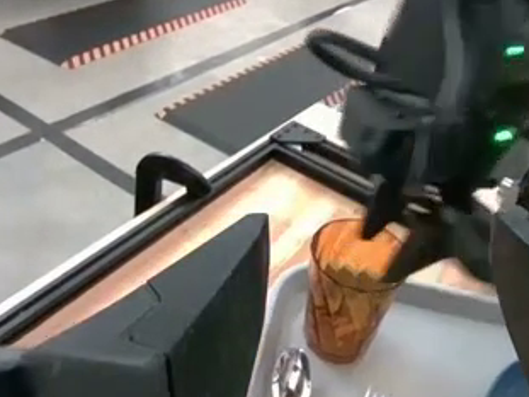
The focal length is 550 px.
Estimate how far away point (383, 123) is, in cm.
29.5
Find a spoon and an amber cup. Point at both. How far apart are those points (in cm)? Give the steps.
Spoon: pixel (293, 367), depth: about 50.1 cm
Amber cup: pixel (351, 295), depth: about 47.2 cm
Offset in the image plane: about 9.0 cm
Depth offset = 50.1 - 47.2 = 2.9 cm
Straight-line distance = sqrt(offset in the image plane^2 + depth offset^2) = sqrt(9.0^2 + 2.9^2) = 9.5 cm
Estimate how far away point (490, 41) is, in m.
0.258
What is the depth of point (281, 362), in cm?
50.7
